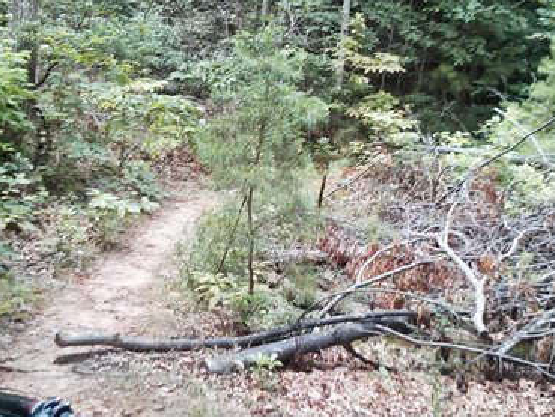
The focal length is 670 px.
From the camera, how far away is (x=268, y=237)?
22.9 ft

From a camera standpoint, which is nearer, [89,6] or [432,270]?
[432,270]

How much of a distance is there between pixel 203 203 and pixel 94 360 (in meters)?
4.22

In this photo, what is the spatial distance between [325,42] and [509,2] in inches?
153

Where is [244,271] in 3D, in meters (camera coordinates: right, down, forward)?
(-0.34, 0.65, 6.85)

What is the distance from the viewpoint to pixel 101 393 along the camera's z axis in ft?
15.9

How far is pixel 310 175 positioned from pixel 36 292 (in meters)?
3.02

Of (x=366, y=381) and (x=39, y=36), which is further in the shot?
(x=39, y=36)

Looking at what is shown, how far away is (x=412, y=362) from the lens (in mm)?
6110

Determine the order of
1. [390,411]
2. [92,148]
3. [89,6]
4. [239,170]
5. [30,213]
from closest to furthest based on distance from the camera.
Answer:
1. [390,411]
2. [239,170]
3. [30,213]
4. [92,148]
5. [89,6]

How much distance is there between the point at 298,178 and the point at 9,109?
12.5 feet

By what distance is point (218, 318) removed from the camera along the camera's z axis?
6292mm

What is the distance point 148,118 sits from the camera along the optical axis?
9.90m

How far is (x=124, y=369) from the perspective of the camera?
5212 mm

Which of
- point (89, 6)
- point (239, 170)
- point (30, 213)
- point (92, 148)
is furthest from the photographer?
point (89, 6)

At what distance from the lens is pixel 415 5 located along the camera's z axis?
14182 millimetres

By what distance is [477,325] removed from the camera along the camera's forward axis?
5.91 meters

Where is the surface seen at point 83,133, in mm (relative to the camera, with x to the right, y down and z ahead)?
(-2679, -1035, 9315)

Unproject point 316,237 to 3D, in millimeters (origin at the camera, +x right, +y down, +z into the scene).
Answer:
(440, 323, 7511)

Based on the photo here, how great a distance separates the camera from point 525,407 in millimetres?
5445

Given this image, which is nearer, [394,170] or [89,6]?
[394,170]

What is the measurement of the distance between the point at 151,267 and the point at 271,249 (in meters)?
1.31

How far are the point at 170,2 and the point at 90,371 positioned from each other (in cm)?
1096
